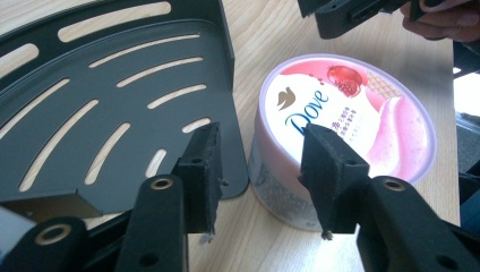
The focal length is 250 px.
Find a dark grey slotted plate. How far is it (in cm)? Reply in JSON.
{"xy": [154, 133], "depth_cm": 19.8}
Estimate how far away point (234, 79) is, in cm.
24.2
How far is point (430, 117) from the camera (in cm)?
23.6
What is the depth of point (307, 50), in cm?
27.9
